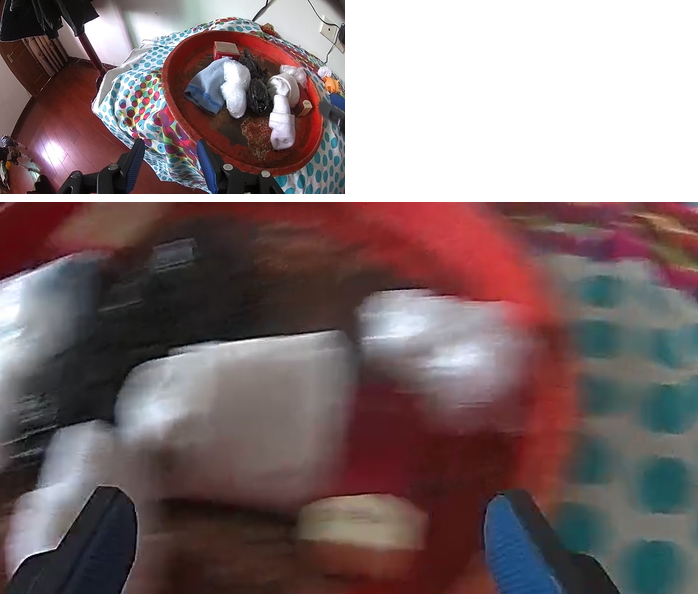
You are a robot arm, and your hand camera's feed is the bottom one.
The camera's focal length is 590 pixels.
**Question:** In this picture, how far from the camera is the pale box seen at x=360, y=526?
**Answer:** 17.1 cm

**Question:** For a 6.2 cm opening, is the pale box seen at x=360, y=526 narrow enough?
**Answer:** Yes

